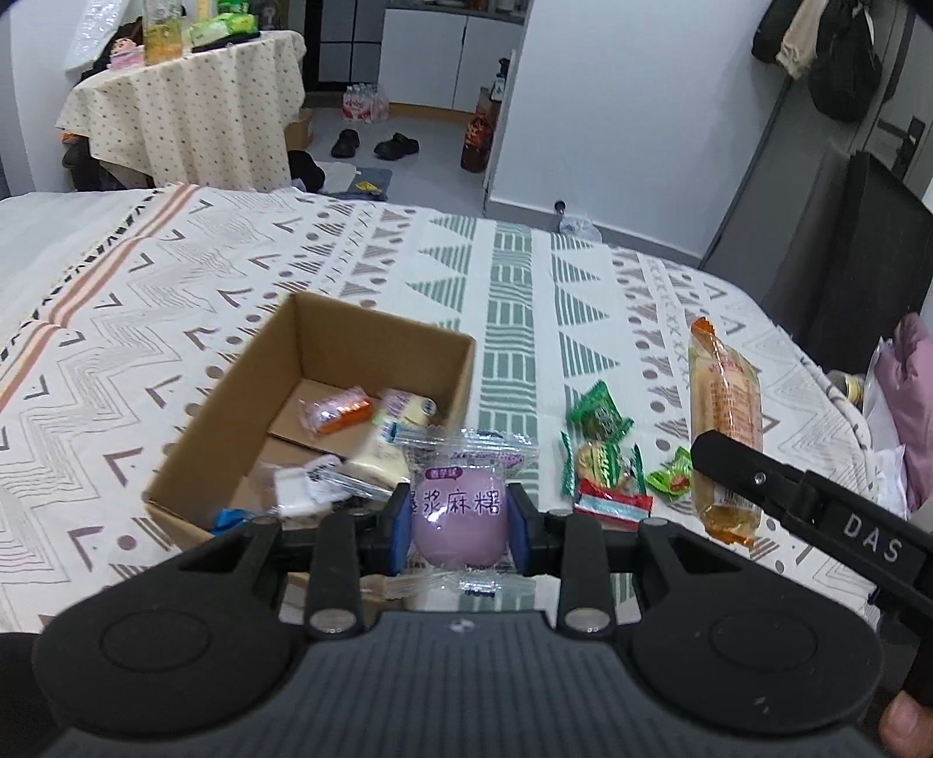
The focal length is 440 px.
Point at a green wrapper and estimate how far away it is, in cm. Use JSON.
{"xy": [600, 422], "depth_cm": 37.7}
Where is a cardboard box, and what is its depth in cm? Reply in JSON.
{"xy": [319, 346], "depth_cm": 35.0}
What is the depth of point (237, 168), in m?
0.73
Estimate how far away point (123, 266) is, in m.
0.47
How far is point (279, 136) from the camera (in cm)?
78.4
